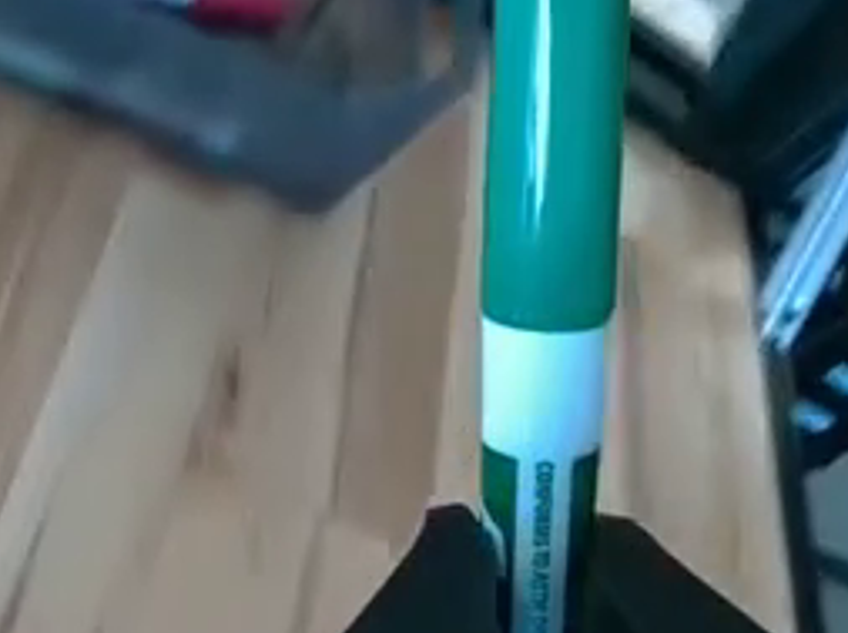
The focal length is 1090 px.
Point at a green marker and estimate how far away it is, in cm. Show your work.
Position in the image: (527, 118)
Endpoints: (484, 371), (601, 376)
Size in the image = sqrt((601 - 484)^2 + (376 - 371)^2) = 117 px
True size ≈ 1.0 cm
Depth = focal length * true size / size in the image = 1090 * 1.0 / 117 = 9.3 cm
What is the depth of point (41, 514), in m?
0.29
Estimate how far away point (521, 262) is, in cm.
9.1
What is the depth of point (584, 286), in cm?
9.2
